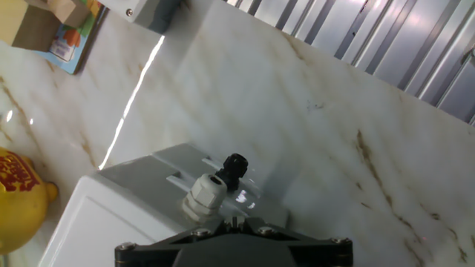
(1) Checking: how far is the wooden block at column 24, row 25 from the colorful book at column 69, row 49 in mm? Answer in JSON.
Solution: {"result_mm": 63}
